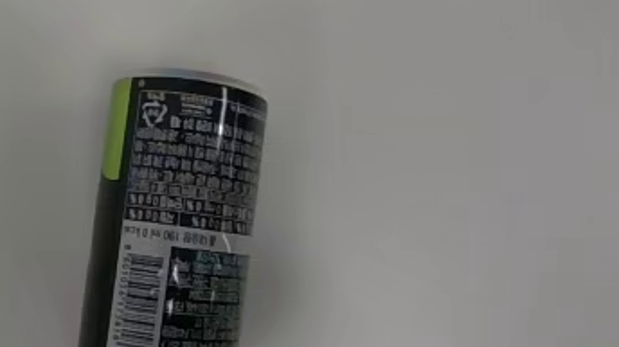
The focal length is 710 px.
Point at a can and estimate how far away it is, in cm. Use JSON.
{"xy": [179, 186], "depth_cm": 21.0}
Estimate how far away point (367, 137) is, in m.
0.248
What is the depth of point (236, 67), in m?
0.253
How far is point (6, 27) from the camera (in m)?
0.258
